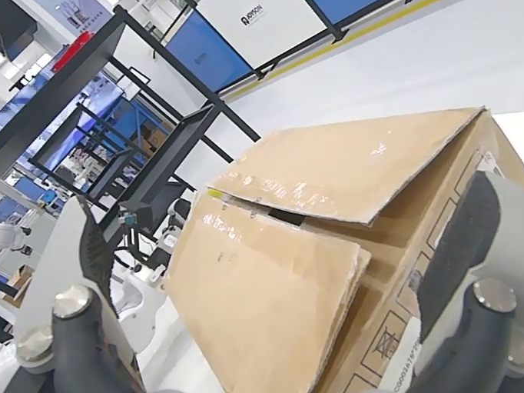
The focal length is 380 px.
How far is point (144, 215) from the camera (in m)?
0.598
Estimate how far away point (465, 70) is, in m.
1.617
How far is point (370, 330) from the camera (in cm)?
20.4
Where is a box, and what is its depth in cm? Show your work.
Location: (373, 191)
Opposite edges: (214, 369), (464, 109)
Span in the image = sqrt((464 - 214)^2 + (369 - 109)^2) = 361 px
True span: about 25.0 cm
Depth = focal length * true span / span in the image = 380 * 25.0 / 361 = 26.3 cm
